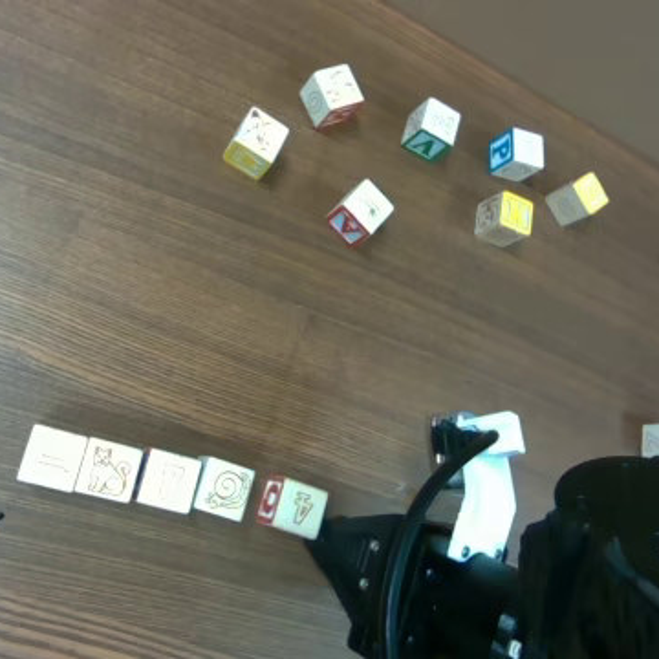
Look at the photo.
**How far is the white cube at (227, 478) from where the fingertips are in inches? A rough figure will do.**
Close to 10in.

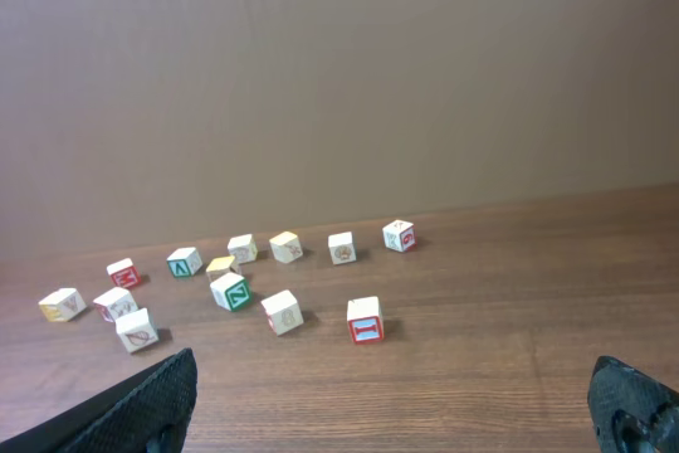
**How far is the white cube at (281, 306) from where the fingertips are in inches? A rough figure will do.**
Close to 13in.

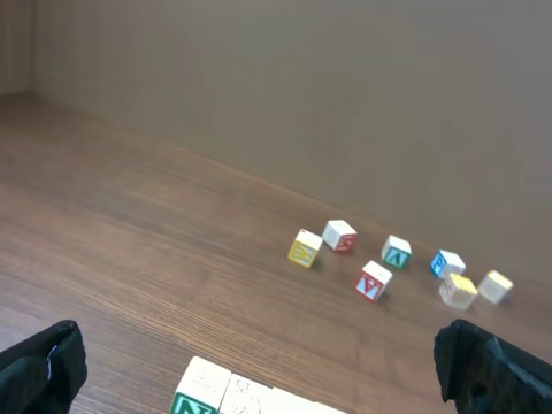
**How far is the yellow cube at (306, 245) from where the fingertips are in inches? A rough figure will do.**
Close to 14in.

